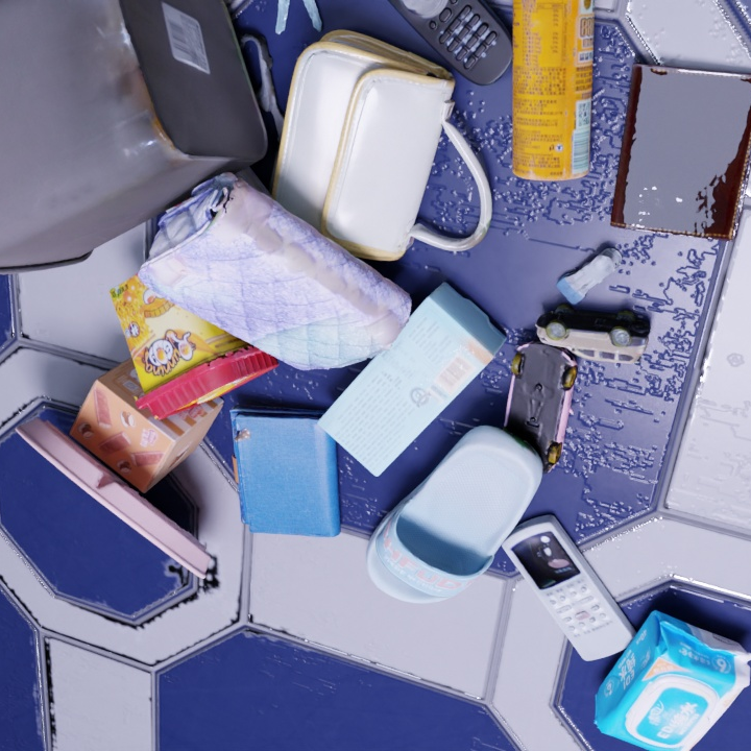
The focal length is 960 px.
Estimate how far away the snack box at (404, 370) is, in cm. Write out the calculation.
Edge pixels: (479, 306), (342, 448)
Real size ≈ 17.2 cm
Size in the image = √((479 - 342)² + (448 - 306)²) = 197 px
Depth = focal length × real size / size in the image = 960 × 17.2 / 197 = 83.8 cm
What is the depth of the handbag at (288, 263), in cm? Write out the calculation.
Edge pixels: (161, 216), (388, 347)
Real size ≈ 21.2 cm
Size in the image = √((388 - 161)² + (347 - 216)²) = 262 px
Depth = focal length × real size / size in the image = 960 × 21.2 / 262 = 77.7 cm
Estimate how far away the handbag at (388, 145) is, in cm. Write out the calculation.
Edge pixels: (370, 36), (370, 260)
Real size ≈ 17.8 cm
Size in the image = 260 - 36 = 224 px
Depth = focal length × real size / size in the image = 960 × 17.8 / 224 = 76.3 cm
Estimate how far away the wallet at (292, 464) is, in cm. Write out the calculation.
Edge pixels: (285, 410), (285, 534)
Real size ≈ 12.0 cm
Size in the image = 534 - 410 = 124 px
Depth = focal length × real size / size in the image = 960 × 12.0 / 124 = 92.9 cm
